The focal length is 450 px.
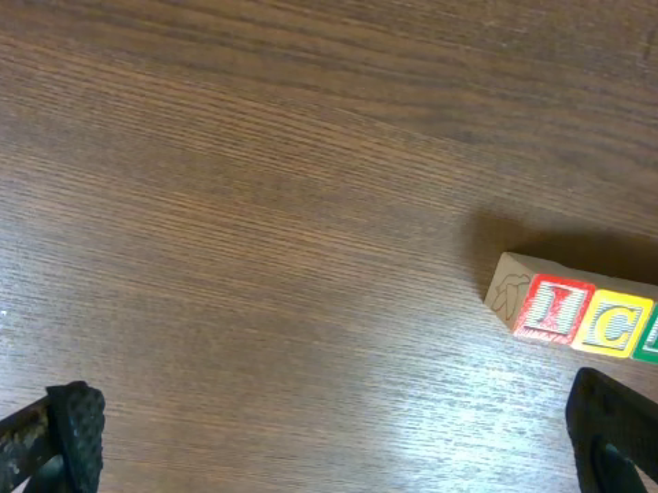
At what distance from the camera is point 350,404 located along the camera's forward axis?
23.5 cm

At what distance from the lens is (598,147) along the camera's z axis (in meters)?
0.208

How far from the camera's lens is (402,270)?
215 millimetres

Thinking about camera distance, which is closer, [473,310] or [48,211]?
[48,211]

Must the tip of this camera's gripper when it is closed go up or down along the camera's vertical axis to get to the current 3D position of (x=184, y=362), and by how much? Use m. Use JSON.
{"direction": "down", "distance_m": 0.023}

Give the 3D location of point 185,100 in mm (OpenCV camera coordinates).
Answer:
(-60, -61, 184)

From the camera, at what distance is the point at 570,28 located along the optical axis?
0.193 meters

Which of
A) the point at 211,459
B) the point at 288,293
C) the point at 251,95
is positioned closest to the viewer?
the point at 251,95

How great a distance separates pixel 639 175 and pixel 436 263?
105 millimetres

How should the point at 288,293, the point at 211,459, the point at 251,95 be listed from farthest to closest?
the point at 211,459
the point at 288,293
the point at 251,95

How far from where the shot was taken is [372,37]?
18.5 centimetres

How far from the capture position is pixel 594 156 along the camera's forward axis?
209 mm

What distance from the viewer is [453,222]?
210 mm

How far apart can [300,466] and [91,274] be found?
0.149 meters

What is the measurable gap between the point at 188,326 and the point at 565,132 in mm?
198

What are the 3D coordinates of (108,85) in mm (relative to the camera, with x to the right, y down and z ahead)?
(-90, -66, 179)

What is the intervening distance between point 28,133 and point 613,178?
0.859 ft

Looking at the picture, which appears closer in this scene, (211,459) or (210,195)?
(210,195)

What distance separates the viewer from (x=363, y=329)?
0.222 metres

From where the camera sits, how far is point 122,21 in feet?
0.569

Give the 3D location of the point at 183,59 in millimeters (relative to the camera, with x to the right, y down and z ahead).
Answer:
(-59, -76, 179)

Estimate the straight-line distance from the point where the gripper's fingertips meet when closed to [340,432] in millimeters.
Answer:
159

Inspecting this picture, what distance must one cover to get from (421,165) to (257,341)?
11.5cm

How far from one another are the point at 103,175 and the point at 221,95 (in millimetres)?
61

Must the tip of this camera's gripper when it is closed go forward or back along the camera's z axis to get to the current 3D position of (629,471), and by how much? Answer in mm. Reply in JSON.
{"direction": "back", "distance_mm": 25}

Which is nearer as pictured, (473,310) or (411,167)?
(411,167)

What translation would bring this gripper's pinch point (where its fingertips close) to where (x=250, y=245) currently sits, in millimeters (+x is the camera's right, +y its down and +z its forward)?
(-34, -34, 109)
